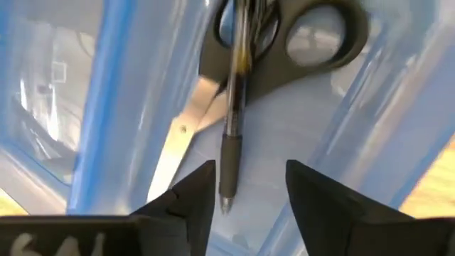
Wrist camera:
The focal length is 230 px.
Input: would 1.2 inches of forward travel leave the gripper short of the dark pen near (233, 121)
Return a boolean.
Output: False
